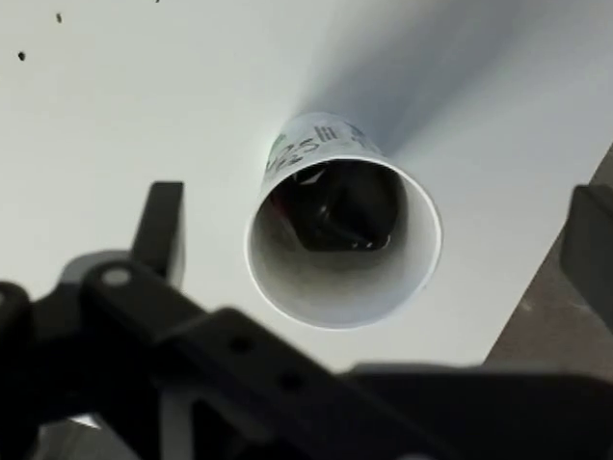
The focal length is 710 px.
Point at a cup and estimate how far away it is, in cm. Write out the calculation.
Pixel: (334, 289)
Opposite edges: (268, 301), (392, 163)
Apparent span = sqrt((392 - 268)**2 + (301 - 163)**2) = 186 px
Physical span ~ 9.6 cm
Distance from the camera = focal length * physical span / apparent span = 710 * 9.6 / 186 = 36.6 cm
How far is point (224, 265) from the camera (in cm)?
44.7
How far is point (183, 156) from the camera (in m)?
0.42
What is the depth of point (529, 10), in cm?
39.8
